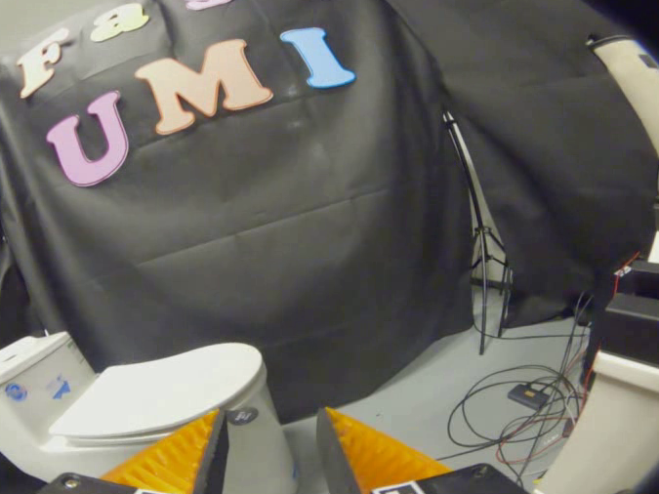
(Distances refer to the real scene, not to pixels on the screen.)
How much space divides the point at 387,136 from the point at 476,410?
0.94 m

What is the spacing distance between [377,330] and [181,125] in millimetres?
916

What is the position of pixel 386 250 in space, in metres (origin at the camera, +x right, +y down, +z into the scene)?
(0.170, 0.010, 0.933)

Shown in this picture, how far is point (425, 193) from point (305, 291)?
1.746ft

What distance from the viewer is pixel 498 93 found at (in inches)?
34.00

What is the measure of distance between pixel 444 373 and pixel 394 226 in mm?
568

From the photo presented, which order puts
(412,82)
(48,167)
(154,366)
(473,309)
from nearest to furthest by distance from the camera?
(154,366) → (48,167) → (412,82) → (473,309)

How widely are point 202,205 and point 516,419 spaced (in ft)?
3.44

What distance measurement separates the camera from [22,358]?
0.999ft

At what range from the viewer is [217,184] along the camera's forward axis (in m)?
0.80

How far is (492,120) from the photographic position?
0.94 meters

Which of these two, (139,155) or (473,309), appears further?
(473,309)

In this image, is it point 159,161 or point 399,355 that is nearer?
point 159,161

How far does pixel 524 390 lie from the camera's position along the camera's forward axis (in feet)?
2.10

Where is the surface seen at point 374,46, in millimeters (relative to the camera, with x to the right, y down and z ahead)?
(209, -853, 922)

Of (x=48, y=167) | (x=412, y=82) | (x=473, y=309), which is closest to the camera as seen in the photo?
(x=48, y=167)

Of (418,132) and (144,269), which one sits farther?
(418,132)

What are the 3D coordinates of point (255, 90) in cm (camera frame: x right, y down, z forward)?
(-19.5, -54.3, 81.0)

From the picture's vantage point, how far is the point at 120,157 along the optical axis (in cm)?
72.7

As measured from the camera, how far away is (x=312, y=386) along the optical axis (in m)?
0.89

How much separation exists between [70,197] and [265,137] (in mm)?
624

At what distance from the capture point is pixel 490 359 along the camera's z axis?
2.952 ft

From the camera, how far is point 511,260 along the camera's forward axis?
107.0 centimetres
